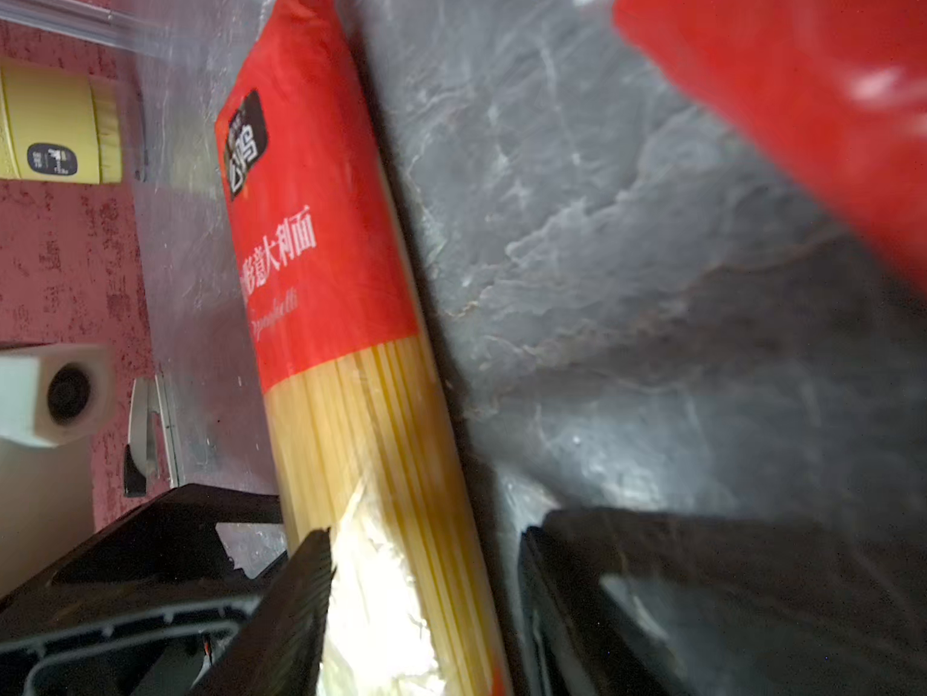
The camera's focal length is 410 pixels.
How far does the red spaghetti pack located at [323, 253] sit to either side of the jaws in centimetres? Count right as positive. Answer: -2.4
What vertical jog, in the end effector's frame, puts the fingertips in line with the red spaghetti pack located at [323, 253] in centimetres? Count up as positive. Answer: 5.3
With 10 cm more along my pointing direction, would I still be short of the red spaghetti pack located at [323, 253]? Answer yes or no. Answer: No
